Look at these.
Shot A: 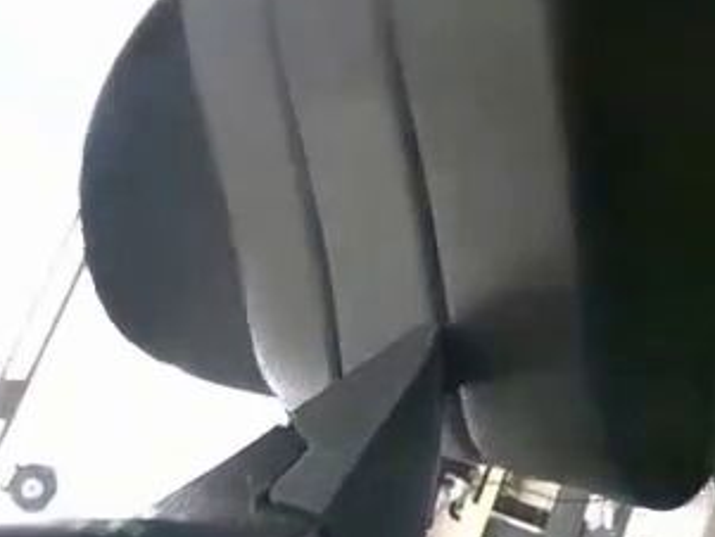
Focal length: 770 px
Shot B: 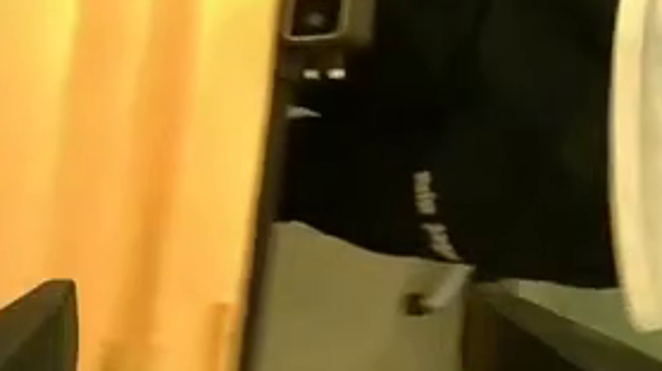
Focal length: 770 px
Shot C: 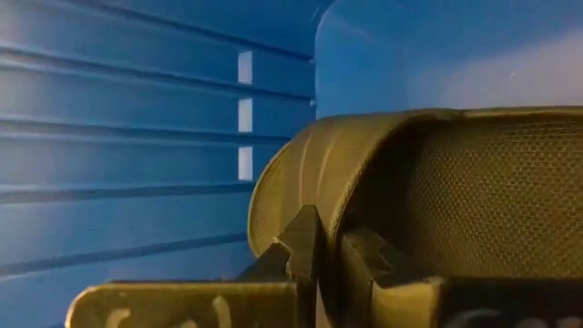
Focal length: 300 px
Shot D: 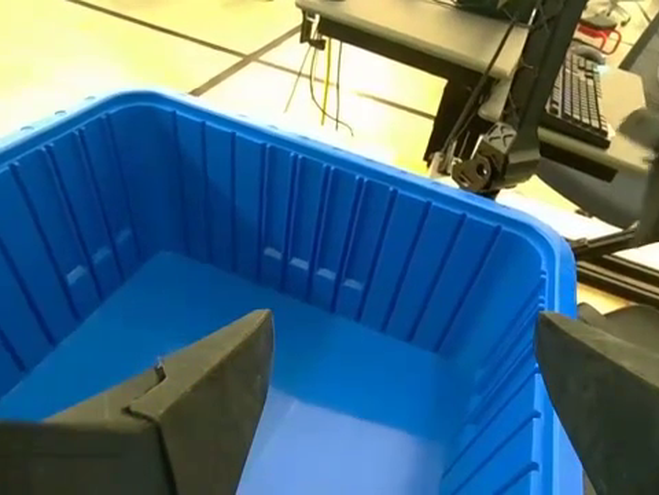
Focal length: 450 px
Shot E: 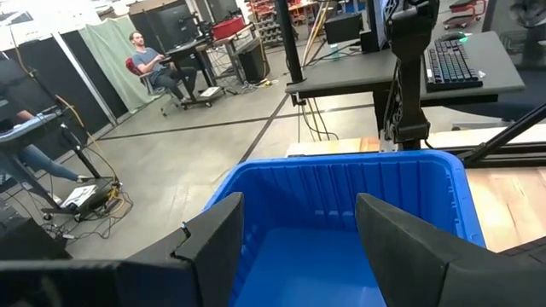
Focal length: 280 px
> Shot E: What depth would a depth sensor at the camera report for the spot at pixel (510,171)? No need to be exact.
That's 624mm.
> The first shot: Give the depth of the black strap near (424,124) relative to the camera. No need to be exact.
100mm, roughly.
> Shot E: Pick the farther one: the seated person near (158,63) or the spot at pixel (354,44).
The seated person near (158,63) is the more distant one.
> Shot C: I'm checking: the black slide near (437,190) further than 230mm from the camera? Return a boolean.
False
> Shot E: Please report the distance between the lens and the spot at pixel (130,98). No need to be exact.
Somewhere near 5197mm.
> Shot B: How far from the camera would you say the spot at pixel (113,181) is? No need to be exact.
396mm, roughly.
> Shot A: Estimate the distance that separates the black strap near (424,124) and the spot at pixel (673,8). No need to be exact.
About 34mm.
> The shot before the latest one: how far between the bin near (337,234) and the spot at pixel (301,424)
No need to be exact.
approx 184mm
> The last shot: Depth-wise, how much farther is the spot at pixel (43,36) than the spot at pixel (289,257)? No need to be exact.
by 3461mm
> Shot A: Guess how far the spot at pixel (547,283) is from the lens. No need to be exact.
Roughly 95mm.
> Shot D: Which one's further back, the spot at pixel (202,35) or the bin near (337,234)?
Probably the spot at pixel (202,35).
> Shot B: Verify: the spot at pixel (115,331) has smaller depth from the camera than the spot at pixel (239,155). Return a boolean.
True
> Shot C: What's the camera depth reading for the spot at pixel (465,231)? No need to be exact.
Estimated at 120mm.
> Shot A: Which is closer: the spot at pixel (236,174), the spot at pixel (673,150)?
The spot at pixel (673,150) is nearer.
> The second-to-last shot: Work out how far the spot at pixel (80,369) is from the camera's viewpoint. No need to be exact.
It's roughly 430mm from the lens.
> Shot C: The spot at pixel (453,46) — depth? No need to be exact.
Roughly 139mm from the viewpoint.
